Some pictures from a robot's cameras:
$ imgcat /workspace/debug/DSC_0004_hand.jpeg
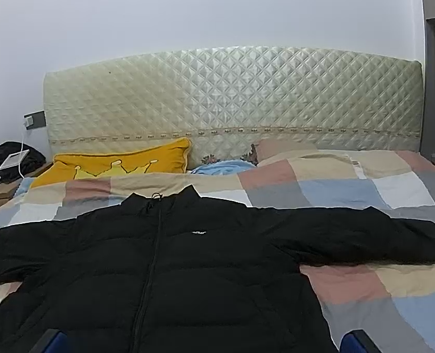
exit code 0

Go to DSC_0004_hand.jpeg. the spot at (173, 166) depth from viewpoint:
118.3 centimeters
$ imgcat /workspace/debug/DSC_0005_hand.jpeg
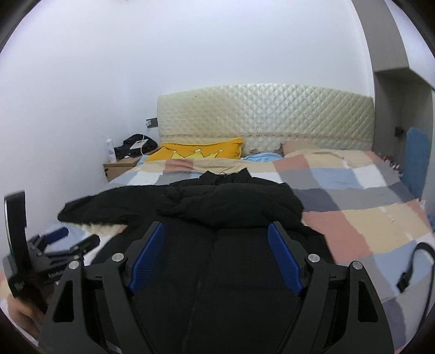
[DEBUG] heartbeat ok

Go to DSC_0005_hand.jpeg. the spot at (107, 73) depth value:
110.5 centimeters
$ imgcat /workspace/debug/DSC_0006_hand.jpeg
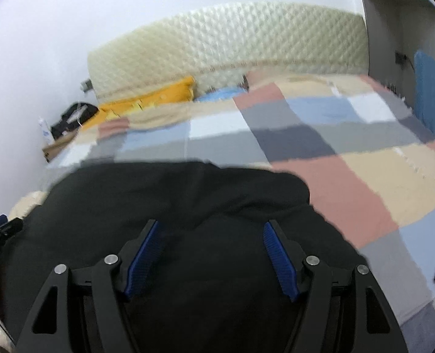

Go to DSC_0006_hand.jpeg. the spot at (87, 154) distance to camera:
63.4 centimeters
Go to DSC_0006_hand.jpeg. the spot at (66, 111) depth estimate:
110.9 centimeters
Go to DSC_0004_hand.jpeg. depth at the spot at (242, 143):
136.6 centimeters
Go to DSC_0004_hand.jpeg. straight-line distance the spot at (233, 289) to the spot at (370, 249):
32.6 centimeters
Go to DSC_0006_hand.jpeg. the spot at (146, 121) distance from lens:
69.3 centimeters
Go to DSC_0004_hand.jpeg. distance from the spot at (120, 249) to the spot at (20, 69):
135.7 centimeters
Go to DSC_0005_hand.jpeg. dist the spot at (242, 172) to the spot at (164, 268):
50.1 centimeters
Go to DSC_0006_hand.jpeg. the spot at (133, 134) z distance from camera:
67.9 centimeters
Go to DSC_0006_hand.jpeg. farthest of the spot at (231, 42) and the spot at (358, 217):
the spot at (231, 42)
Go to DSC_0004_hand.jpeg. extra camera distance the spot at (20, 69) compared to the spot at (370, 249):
78.0 centimeters
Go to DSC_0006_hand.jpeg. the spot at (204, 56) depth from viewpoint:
83.9 centimeters
